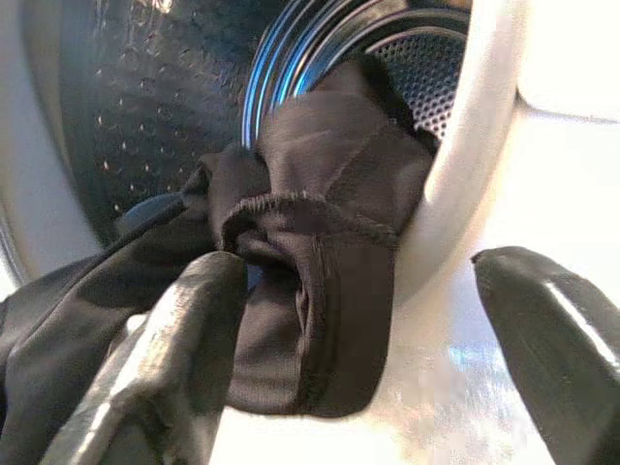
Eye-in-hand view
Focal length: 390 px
<question>How far away from the viewer does the point at (233, 224) sit in mm? Tell me briefly.</question>
<answer>About 129 mm.</answer>
<question>Does the camera see the point at (79, 280) from a shorter distance than the point at (440, 367)? Reply YES or NO.</question>
<answer>NO</answer>
<question>Looking at this photo, is the point at (230, 125) or the point at (396, 258) farther from where the picture was taken? Answer in a sentence.</question>
<answer>The farther one is the point at (230, 125).</answer>
<question>I wonder if the point at (181, 327) is further away from the camera than the point at (478, 93). Reply YES or NO.</question>
<answer>NO</answer>
<question>What's the straight distance from the point at (478, 93) over to the point at (440, 367) in mm? Answer in a sentence.</question>
<answer>It comes to 89 mm.</answer>
<question>Give me the direct distance from the point at (79, 280) to the point at (233, 224). I need it in mm. Answer in a sentence.</question>
<answer>I get 111 mm.</answer>
